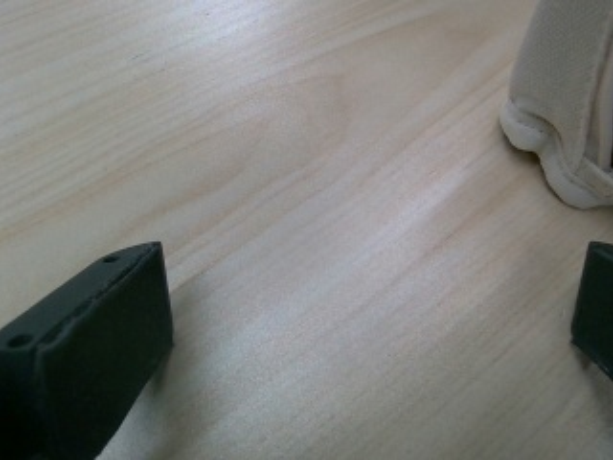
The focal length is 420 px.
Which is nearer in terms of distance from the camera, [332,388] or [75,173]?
[332,388]

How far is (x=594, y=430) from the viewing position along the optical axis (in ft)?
0.284

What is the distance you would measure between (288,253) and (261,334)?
0.022 meters

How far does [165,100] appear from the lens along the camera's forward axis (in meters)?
0.136

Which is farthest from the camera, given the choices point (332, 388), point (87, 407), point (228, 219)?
point (228, 219)

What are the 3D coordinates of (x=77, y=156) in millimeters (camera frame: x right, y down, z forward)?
(-68, -22, 127)

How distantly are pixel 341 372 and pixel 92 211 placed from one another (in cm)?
8.0

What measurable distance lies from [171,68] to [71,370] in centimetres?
11.2

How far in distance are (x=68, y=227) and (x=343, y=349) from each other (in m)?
0.081

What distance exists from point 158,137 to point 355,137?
6.0 cm

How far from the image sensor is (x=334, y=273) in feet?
0.349

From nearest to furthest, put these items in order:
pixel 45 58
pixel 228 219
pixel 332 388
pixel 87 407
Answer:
pixel 87 407 → pixel 332 388 → pixel 228 219 → pixel 45 58

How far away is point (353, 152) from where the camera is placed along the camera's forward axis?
123mm

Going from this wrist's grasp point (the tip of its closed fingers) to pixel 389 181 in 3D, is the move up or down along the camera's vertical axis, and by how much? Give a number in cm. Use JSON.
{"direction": "up", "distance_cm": 2.1}

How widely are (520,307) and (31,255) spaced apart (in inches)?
4.98

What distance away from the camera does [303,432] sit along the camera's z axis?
90 millimetres

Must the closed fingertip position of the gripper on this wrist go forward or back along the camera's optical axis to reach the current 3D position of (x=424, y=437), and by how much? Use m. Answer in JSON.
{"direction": "back", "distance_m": 0.025}

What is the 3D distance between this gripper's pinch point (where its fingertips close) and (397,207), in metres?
0.016

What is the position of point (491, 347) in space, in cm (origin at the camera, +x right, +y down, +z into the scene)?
(4.4, 2.8, 9.6)

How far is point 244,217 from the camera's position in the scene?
115 millimetres

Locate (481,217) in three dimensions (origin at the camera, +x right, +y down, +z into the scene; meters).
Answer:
(0.048, -0.003, 0.111)

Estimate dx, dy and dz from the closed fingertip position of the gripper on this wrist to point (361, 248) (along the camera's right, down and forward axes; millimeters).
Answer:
(-2, -3, -4)

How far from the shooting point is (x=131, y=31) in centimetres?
15.2

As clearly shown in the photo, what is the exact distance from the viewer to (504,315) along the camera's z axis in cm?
9.9

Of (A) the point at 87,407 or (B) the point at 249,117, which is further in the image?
(B) the point at 249,117

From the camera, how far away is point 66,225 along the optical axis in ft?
0.383

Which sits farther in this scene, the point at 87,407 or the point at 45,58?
the point at 45,58
